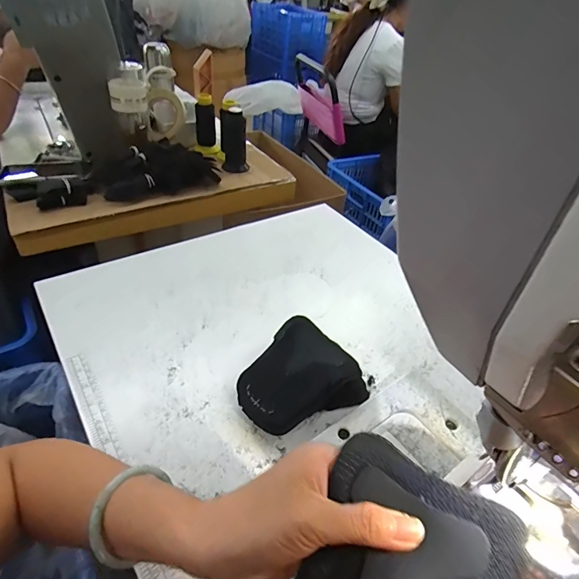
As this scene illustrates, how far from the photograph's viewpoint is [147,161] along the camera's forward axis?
71.1 centimetres

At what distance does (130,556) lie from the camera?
0.831ft

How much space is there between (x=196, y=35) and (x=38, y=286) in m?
2.052

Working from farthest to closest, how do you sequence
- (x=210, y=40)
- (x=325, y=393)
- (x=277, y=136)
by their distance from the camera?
(x=210, y=40)
(x=277, y=136)
(x=325, y=393)

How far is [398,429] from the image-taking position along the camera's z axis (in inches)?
16.30

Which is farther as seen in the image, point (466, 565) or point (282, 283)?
point (282, 283)

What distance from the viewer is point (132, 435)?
0.405 m

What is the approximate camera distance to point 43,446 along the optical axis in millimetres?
318

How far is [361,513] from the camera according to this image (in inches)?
7.93

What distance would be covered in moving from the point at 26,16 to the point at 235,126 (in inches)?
14.10

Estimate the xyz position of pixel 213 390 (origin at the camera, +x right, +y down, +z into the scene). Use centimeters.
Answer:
(-8.8, 11.6, 45.4)

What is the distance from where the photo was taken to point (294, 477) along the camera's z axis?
21.7cm

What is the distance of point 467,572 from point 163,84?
38.43 inches

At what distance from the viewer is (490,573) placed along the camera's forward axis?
0.620ft

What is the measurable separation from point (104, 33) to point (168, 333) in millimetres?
531

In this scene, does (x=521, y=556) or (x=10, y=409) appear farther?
(x=10, y=409)

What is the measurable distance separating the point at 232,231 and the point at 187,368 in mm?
291

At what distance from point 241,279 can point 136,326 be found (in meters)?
0.165

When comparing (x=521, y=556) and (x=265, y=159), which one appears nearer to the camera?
(x=521, y=556)

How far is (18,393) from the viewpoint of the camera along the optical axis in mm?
642

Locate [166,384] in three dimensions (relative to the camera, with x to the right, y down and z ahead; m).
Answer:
(-0.140, 0.109, 0.451)

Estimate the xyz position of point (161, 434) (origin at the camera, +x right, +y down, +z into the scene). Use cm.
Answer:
(-13.2, 15.0, 40.9)

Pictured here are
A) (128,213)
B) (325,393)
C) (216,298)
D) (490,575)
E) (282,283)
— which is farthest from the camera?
(128,213)
